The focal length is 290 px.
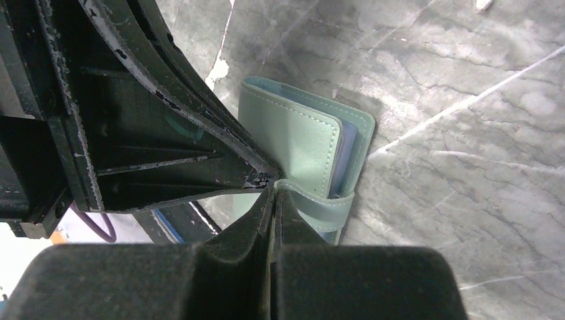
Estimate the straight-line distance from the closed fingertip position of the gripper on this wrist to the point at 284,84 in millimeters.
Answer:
61

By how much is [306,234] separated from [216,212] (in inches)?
7.05

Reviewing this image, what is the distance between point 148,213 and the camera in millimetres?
330

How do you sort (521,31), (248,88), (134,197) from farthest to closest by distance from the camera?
(248,88)
(134,197)
(521,31)

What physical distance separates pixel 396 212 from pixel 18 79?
0.153 metres

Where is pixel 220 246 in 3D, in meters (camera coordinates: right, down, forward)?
(-0.017, 0.023, 0.075)

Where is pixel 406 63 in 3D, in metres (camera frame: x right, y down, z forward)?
(0.051, -0.041, 0.123)

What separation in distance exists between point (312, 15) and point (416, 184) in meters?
0.096

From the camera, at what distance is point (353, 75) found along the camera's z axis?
0.139m

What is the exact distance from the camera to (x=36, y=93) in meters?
0.079

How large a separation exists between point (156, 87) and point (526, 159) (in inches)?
5.38

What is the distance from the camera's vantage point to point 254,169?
0.139 m

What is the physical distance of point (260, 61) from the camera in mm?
170

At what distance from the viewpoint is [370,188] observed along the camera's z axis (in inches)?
5.97

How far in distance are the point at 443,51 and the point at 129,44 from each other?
11.3 cm

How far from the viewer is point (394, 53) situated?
0.408 feet

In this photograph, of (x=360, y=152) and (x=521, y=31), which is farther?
(x=360, y=152)

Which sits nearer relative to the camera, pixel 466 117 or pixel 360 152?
pixel 466 117

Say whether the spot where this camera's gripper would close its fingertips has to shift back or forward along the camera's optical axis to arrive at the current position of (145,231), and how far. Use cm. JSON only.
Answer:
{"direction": "forward", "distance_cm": 20.5}

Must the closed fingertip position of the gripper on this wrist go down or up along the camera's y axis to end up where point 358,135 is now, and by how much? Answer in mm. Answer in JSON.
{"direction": "up", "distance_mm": 30}

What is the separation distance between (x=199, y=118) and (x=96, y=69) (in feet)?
0.118

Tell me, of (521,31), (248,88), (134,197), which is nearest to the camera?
(521,31)

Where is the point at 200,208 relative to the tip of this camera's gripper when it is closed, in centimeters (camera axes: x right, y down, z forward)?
(-7.4, 2.7, 11.6)

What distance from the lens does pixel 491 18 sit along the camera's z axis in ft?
0.333

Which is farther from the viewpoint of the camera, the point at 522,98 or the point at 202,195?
the point at 202,195

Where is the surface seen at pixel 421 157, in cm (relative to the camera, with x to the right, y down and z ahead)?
(6.1, 0.0, 13.1)

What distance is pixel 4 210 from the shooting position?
9.6 cm
